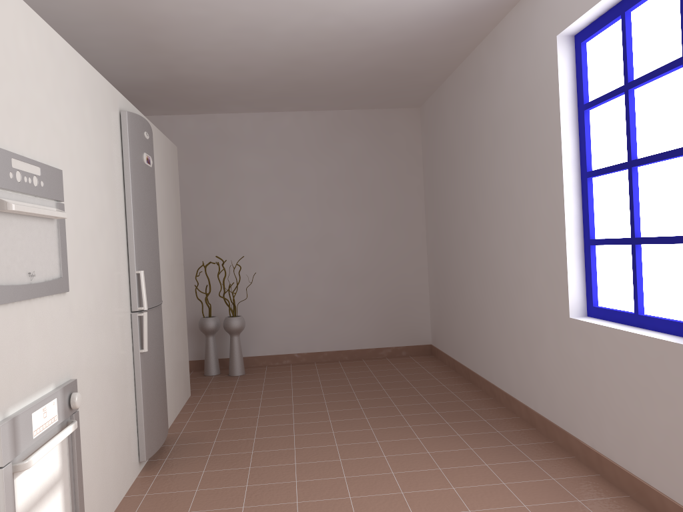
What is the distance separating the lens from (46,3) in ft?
10.3

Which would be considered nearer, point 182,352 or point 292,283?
point 182,352

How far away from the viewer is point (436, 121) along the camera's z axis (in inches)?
211

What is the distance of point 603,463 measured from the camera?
2.73 m

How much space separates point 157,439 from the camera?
3279 mm

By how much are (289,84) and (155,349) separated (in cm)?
258

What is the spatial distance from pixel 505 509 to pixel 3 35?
2.52 meters

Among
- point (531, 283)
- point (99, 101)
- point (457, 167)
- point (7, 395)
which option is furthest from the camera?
point (457, 167)

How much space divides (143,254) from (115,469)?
1.10 m

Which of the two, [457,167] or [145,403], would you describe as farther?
[457,167]

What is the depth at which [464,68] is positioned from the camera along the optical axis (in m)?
4.49

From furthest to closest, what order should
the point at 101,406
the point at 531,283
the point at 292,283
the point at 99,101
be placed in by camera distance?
1. the point at 292,283
2. the point at 531,283
3. the point at 99,101
4. the point at 101,406

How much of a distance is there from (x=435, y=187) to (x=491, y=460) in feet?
9.87

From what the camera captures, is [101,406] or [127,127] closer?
[101,406]

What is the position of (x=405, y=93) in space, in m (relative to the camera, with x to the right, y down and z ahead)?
(0.58, -1.48, 5.36)

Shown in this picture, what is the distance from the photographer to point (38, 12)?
10.6ft

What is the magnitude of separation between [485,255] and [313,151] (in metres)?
2.35

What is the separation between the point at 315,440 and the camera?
3.48m

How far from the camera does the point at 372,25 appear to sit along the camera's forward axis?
3.68 metres

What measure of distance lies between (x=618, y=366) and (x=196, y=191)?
4.28m

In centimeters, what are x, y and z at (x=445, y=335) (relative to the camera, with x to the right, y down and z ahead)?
(96, 73, 543)

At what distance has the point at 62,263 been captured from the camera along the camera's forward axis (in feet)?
7.07

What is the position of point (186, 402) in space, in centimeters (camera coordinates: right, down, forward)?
(-119, 113, 455)
